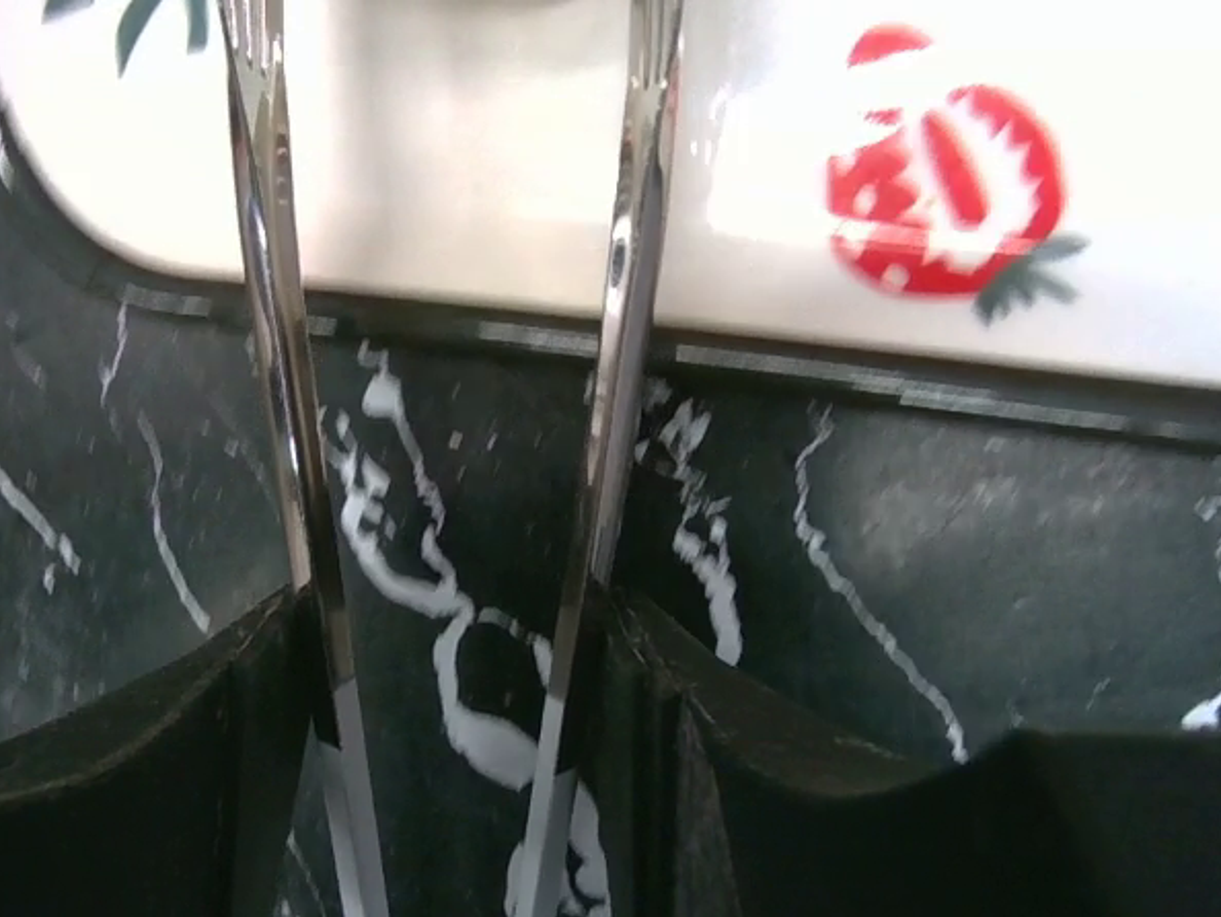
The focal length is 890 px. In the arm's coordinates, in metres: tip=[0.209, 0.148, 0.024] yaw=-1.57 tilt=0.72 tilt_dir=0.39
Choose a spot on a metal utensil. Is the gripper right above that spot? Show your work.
Metal utensil: at (553, 786)
Going straight down, the gripper lands at: (479, 581)
Gap right in the image: about 0.017 m
Gap up in the image: about -0.034 m
Image right, in the arm's axes = (cos(yaw), sin(yaw)) = (cos(-1.57), sin(-1.57)) = (0.001, -1.000)
Image up, in the arm's axes = (-sin(yaw), cos(yaw)) = (1.000, 0.001)
Move = gap right * image right + gap up * image up = 0.017 * (0.001, -1.000) + (-0.034) * (1.000, 0.001) = (-0.034, -0.017) m
New position = tip + move = (0.209, 0.148) + (-0.034, -0.017) = (0.175, 0.131) m
Length of the move = sqrt((-0.034)^2 + (-0.017)^2) = 0.038 m
Lined up (within 0.02 m)? 0.038 >= 0.02, so no
